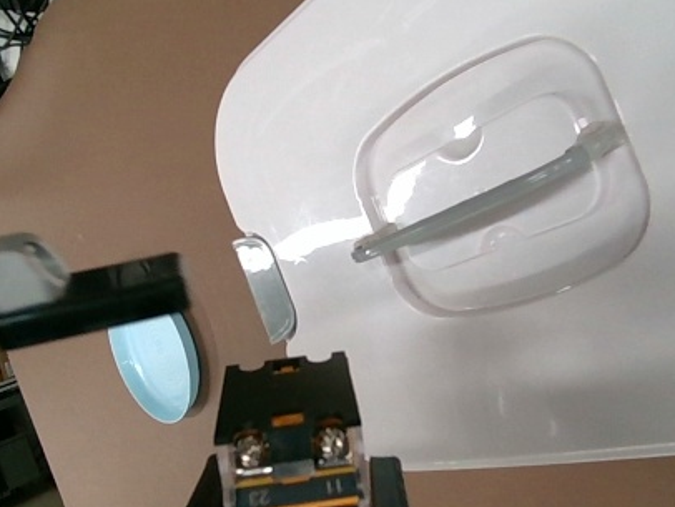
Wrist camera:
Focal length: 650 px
Question: How far from the camera would you say the switch at (290,428) is?
Answer: Roughly 13 centimetres.

Question: What distance is the point at (45,280) from the camera at?
Answer: Roughly 23 centimetres.

Question: Between the point at (248,506) and the point at (356,230), what's closest to the camera?
Answer: The point at (248,506).

Question: How much extra distance from the camera does the point at (281,80) have compared with the point at (534,190)?
Answer: Roughly 8 centimetres.

Question: Please tell me the depth of the point at (115,464) as seen from the camera.
Answer: Roughly 101 centimetres.

Question: How far from the switch at (290,428) is the point at (44,379)?
Answer: Roughly 115 centimetres.

